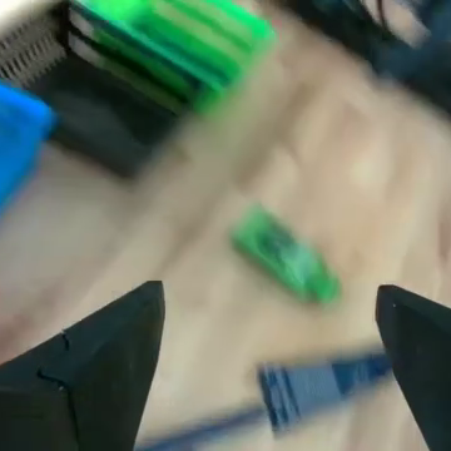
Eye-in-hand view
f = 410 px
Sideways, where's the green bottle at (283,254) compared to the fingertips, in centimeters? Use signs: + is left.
-2.8
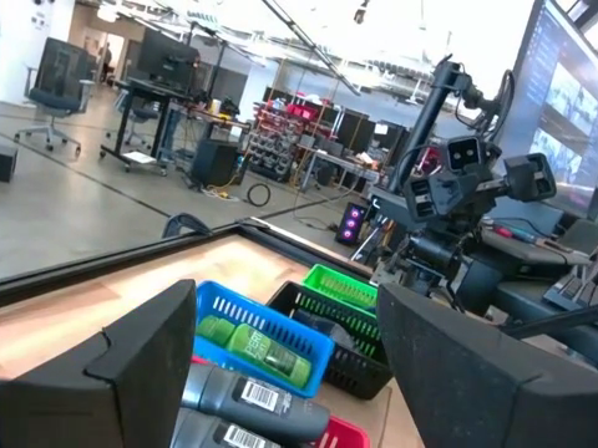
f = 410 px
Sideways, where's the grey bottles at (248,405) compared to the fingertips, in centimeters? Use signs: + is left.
1.3
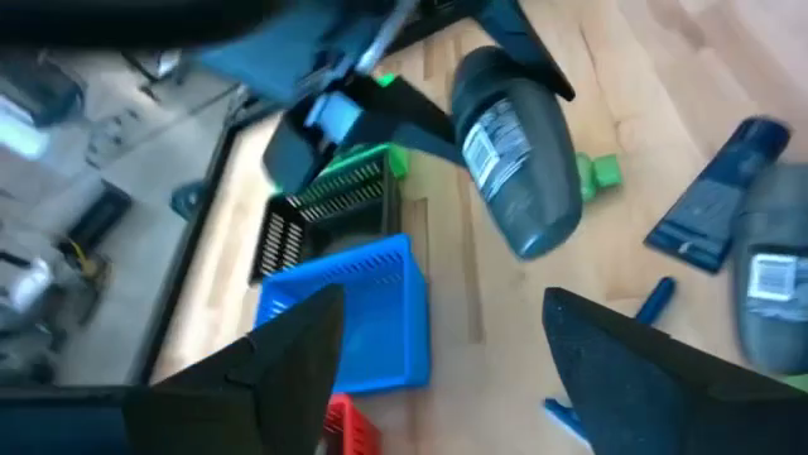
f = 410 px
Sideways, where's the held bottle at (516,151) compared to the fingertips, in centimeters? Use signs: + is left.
-3.2
